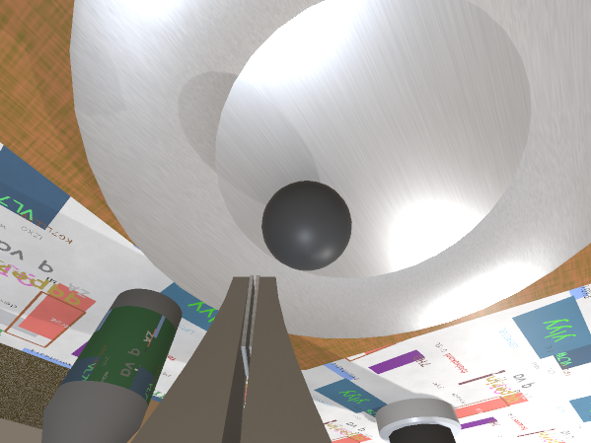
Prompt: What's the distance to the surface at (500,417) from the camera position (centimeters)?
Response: 34.0

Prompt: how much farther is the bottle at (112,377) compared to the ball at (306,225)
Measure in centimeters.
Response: 4.2

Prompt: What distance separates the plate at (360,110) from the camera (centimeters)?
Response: 12.1

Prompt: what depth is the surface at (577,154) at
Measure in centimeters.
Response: 12.7

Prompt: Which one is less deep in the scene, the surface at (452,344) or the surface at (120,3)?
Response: surface at (120,3)

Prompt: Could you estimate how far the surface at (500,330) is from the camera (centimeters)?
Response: 22.9

